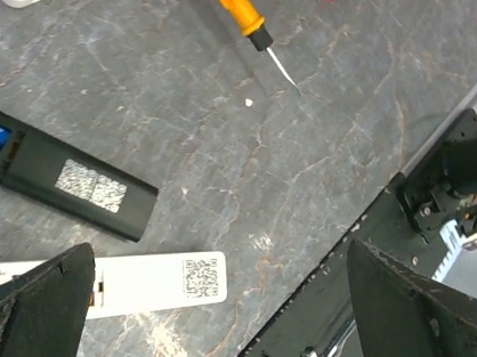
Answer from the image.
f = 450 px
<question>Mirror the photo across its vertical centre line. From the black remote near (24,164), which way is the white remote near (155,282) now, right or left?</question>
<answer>left</answer>
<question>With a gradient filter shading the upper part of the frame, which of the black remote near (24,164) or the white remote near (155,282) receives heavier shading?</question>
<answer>the black remote</answer>
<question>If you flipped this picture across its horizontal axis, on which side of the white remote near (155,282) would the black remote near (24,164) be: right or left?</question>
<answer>left</answer>
